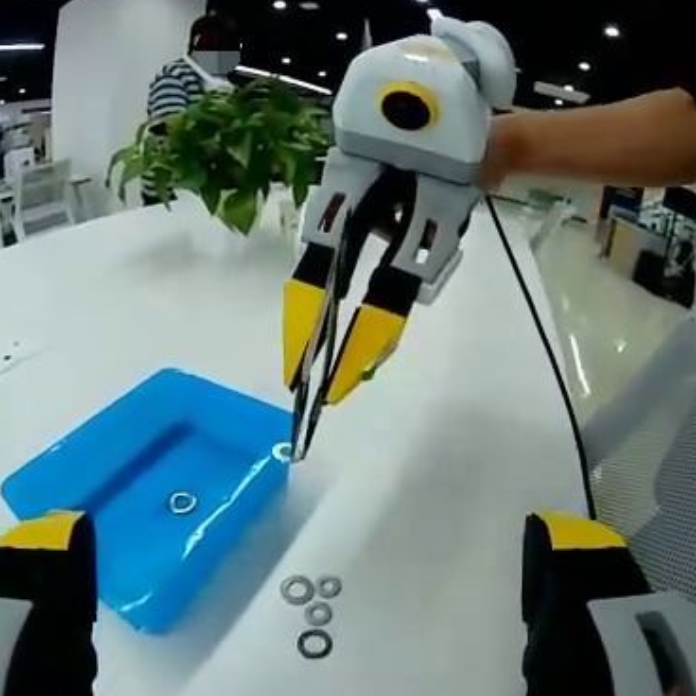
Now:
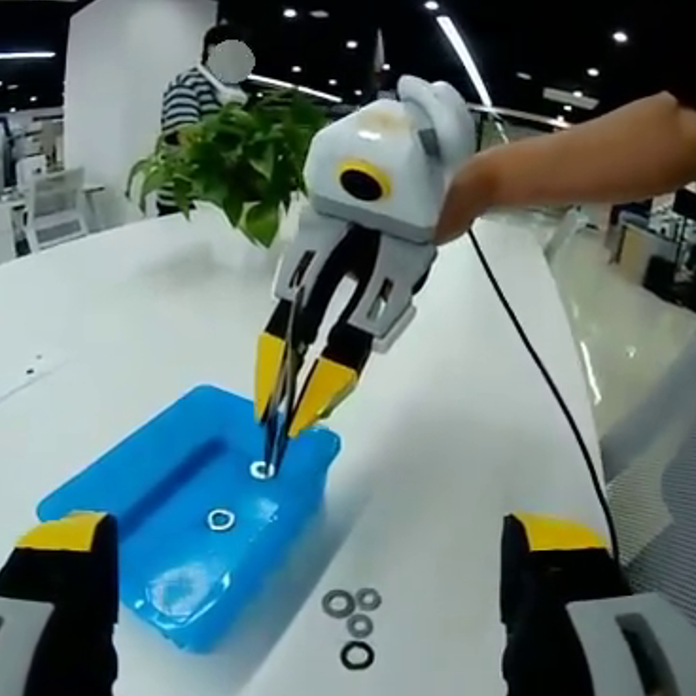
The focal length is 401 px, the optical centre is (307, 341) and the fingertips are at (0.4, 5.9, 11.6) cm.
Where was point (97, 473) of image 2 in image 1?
[62, 453]
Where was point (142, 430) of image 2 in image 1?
[107, 411]
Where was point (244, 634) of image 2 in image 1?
[200, 617]
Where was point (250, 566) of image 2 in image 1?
[209, 550]
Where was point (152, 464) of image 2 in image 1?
[117, 446]
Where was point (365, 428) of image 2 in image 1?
[336, 415]
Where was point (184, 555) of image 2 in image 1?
[144, 537]
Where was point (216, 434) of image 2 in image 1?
[182, 417]
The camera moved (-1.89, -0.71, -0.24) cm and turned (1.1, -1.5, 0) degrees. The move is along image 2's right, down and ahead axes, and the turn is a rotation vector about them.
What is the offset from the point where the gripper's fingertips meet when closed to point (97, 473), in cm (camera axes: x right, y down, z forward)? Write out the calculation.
Same point in image 1: (62, 453)
Lens distortion: too large to triangulate
Estimated depth ≈ 21.7 cm
Right of the camera ≈ -13.2 cm
Down from the camera ≈ 8.4 cm
Offset = (right, down, depth) − fingertips = (-13.2, 8.4, 21.7) − (0.4, 5.9, 11.6) = (-13.6, 2.5, 10.1) cm
Would closing now pinch that exact spot? no
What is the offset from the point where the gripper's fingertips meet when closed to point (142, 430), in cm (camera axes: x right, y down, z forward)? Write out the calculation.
Same point in image 1: (107, 411)
Lens distortion: too large to triangulate
Estimated depth ≈ 25.1 cm
Right of the camera ≈ -11.2 cm
Down from the camera ≈ 6.1 cm
Offset = (right, down, depth) − fingertips = (-11.2, 6.1, 25.1) − (0.4, 5.9, 11.6) = (-11.6, 0.2, 13.5) cm
Would closing now pinch that exact spot? no
